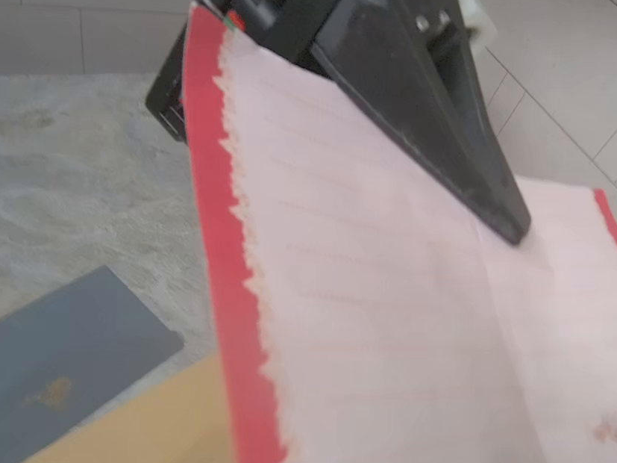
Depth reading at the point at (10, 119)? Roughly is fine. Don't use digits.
Sixty-three centimetres

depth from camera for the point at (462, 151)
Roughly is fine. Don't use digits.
Thirteen centimetres

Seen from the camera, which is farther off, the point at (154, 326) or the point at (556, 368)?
The point at (154, 326)

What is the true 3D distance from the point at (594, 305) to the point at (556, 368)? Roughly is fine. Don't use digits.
Four centimetres

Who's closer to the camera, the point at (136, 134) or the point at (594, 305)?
The point at (594, 305)

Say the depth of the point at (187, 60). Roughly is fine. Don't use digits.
Twelve centimetres

